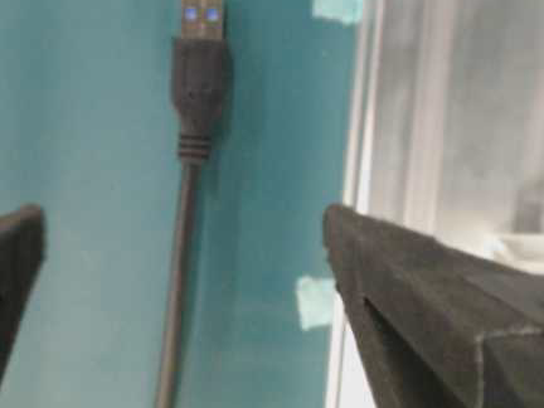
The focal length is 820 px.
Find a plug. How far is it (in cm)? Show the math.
Pixel: (203, 63)
Opposite edges: (171, 76), (231, 76)
Apparent span = 231 - 171 = 60 px
Real span ~ 1.7 cm
Distance = focal length * real span / apparent span = 820 * 1.7 / 60 = 23.2 cm
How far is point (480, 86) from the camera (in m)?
0.211
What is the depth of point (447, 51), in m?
0.209
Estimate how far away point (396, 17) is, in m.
0.207
